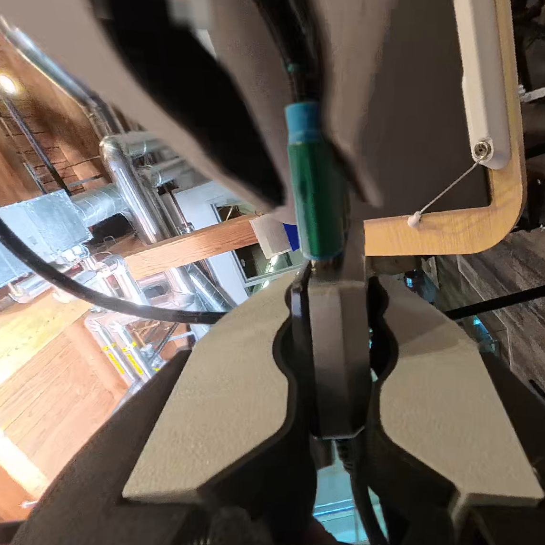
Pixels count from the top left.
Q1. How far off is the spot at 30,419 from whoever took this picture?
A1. ~282.0 cm.

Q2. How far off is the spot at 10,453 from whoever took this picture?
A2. ~227.5 cm.

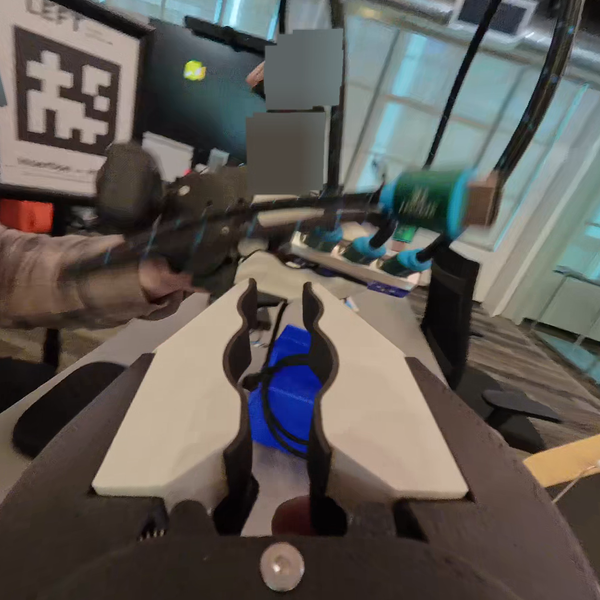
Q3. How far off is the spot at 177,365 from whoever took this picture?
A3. ~8.8 cm.

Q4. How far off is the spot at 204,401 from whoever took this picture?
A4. ~7.8 cm.

